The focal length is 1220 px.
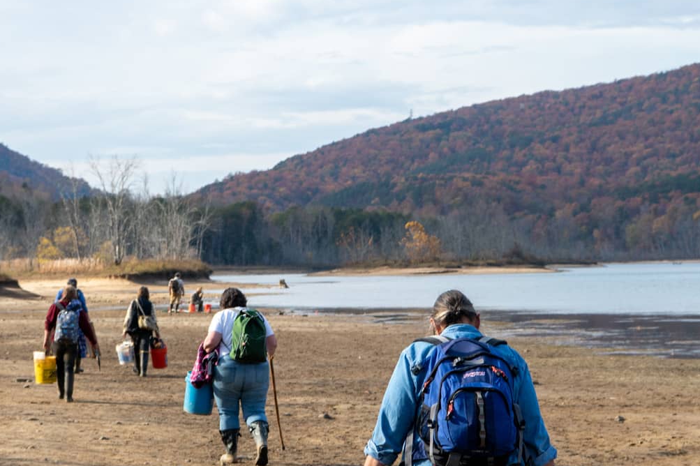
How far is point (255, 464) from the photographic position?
39.5 ft

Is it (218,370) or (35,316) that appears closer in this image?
(218,370)

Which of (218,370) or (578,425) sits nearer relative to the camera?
(218,370)

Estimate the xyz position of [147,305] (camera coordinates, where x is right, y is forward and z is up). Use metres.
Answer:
(-3.40, 20.28, -1.23)

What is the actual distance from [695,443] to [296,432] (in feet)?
15.4

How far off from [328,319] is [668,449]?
99.5 feet

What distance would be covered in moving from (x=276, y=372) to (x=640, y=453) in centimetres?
1025

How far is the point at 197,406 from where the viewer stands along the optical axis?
12.1 meters

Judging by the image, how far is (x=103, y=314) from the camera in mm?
44170

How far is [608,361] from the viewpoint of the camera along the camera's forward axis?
26.1 meters

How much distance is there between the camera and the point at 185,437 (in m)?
14.1

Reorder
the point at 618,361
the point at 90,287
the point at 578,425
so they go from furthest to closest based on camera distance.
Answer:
the point at 90,287 → the point at 618,361 → the point at 578,425

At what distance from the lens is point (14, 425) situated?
1434 cm

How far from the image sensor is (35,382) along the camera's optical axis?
1981 centimetres

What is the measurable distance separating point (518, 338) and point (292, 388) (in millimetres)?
15326

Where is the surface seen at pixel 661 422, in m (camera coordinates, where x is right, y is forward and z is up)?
(4.08, 15.95, -2.49)

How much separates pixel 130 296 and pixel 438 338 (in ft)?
187

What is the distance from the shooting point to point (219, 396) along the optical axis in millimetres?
11860

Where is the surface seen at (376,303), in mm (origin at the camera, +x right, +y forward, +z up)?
(1312, 60363, -3535)

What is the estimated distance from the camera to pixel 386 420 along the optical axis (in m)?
5.00

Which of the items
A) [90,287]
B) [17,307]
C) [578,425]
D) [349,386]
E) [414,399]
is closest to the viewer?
[414,399]

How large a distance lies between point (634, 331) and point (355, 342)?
33.6 ft

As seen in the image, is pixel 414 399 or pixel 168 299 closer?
pixel 414 399
